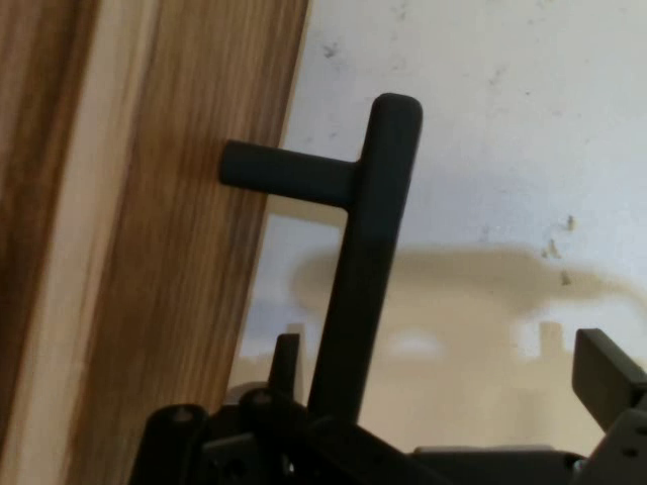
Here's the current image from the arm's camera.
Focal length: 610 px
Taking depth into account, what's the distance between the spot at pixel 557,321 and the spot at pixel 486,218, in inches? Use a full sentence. The segment joining the spot at pixel 557,321 and the spot at pixel 486,218 has a length of 1.8 inches.
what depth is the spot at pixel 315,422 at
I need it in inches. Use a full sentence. The camera sees the spot at pixel 315,422 at a depth of 4.4 inches.
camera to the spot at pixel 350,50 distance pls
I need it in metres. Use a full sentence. The estimated depth of the spot at pixel 350,50 from the camera is 0.248 metres.
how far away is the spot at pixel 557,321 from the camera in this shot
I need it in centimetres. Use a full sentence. The spot at pixel 557,321 lies at roughly 22.8 centimetres from the camera.
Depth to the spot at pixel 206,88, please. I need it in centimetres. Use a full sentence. The spot at pixel 206,88 appears at a camera distance of 17.6 centimetres.
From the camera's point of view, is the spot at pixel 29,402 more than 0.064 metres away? Yes.
